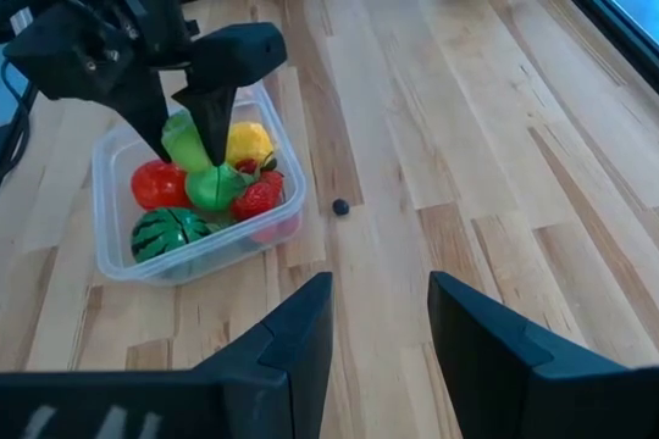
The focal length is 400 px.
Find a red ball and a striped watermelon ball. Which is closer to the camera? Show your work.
Red ball: pixel (160, 177), depth ~ 36.4 cm
Striped watermelon ball: pixel (171, 226), depth ~ 31.9 cm
Comparison: 31.9 < 36.4
Closer to the camera: striped watermelon ball
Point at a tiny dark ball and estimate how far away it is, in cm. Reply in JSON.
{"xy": [338, 205], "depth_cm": 38.0}
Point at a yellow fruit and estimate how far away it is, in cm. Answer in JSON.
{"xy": [249, 145], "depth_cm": 38.4}
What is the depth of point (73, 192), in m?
0.440
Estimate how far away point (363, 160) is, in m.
0.415
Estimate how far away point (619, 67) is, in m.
0.448
